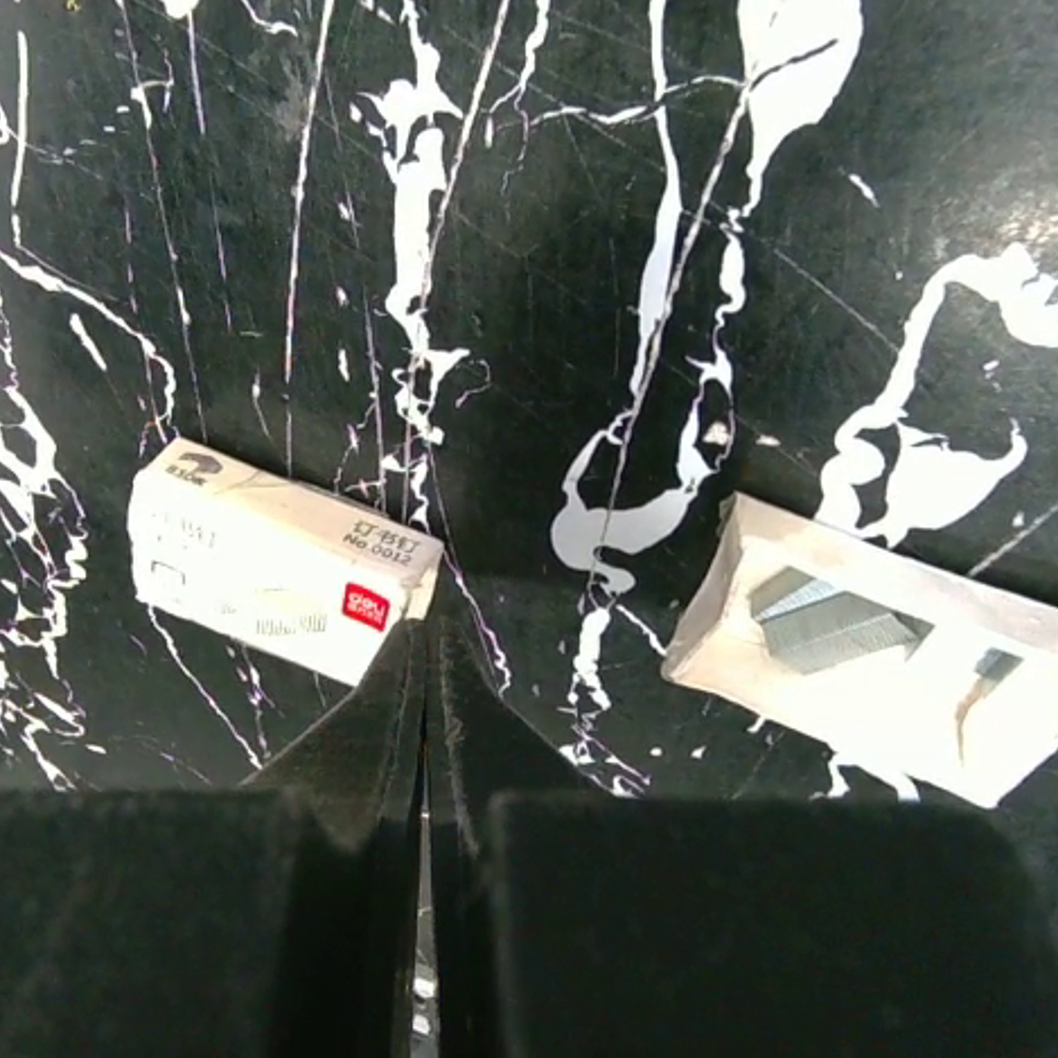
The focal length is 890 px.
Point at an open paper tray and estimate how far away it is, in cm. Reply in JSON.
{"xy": [1045, 675], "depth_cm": 12.4}
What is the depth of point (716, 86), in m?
0.10
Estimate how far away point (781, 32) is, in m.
0.10
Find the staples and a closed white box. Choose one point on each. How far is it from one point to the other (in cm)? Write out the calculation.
Staples: at (829, 626), depth ≈ 13.1 cm
Closed white box: at (287, 567), depth ≈ 15.3 cm
Difference across the image ≈ 8.4 cm
Depth difference = 15.3 - 13.1 = 2.2 cm
Total distance = √(difference across the image² + depth difference²) = √(8.4² + 2.2²) = 8.7 cm
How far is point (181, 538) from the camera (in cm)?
15.7
